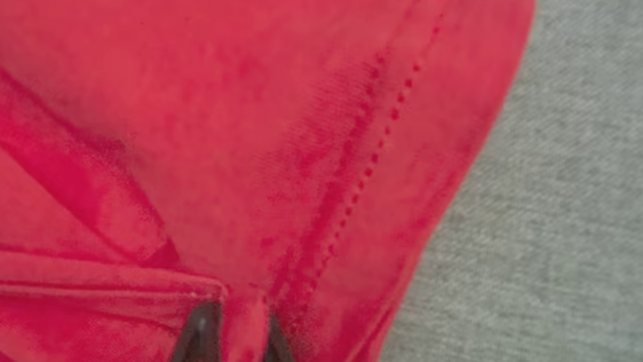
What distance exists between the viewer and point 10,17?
0.102 m

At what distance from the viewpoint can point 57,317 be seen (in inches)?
3.78

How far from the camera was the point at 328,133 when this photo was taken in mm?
102

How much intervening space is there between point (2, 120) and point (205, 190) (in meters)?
0.045

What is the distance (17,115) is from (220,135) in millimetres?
42

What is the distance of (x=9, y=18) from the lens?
10.2 centimetres

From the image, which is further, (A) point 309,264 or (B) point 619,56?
(B) point 619,56

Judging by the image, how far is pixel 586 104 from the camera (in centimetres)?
11.6

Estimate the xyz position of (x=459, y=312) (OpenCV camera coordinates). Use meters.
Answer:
(0.024, 0.024, 0.104)

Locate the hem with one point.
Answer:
(395,146)

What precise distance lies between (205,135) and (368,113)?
0.029m

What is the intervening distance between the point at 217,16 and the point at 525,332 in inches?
3.09

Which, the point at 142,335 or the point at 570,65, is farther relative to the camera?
the point at 570,65

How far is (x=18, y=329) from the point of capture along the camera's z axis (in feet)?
0.310

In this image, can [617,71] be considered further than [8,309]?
Yes

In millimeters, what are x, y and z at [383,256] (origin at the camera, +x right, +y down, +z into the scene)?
(10, 13, 98)

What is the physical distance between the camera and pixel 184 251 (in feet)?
0.322

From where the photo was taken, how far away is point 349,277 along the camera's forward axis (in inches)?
3.84
